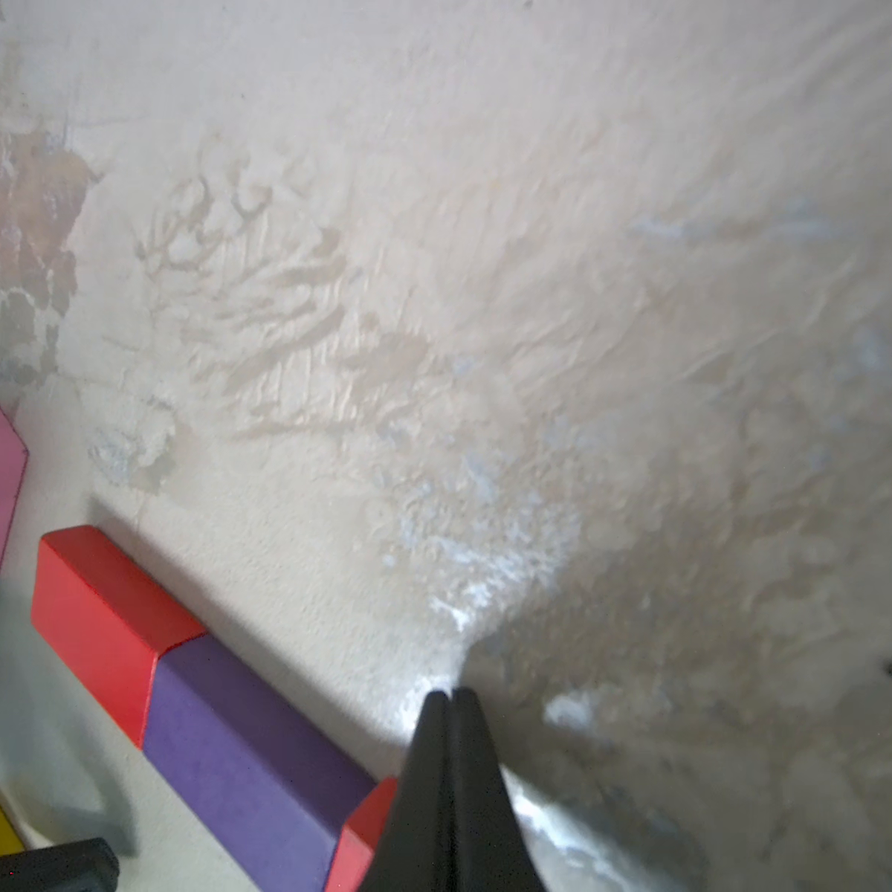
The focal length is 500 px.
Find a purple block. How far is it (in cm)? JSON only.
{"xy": [270, 785], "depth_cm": 10.6}
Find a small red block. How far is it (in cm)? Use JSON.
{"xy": [106, 615], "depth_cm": 13.3}
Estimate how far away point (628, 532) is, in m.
0.082
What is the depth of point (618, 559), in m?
0.083
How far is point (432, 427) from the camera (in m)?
0.098
